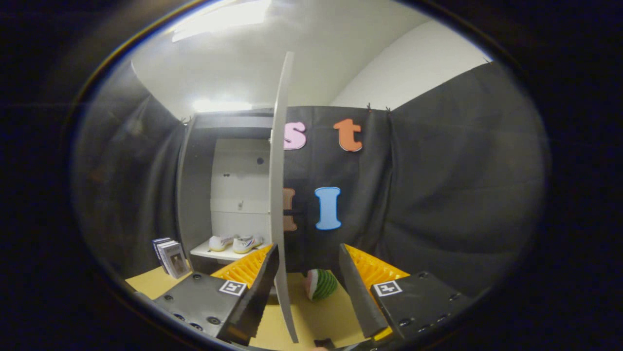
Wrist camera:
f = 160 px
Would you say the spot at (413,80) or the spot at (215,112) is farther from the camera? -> the spot at (413,80)
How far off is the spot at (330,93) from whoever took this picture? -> 81.0 in
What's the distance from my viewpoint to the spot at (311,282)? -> 22.9 in
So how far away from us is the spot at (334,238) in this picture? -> 36.1 in
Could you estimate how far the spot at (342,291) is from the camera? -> 23.6 in
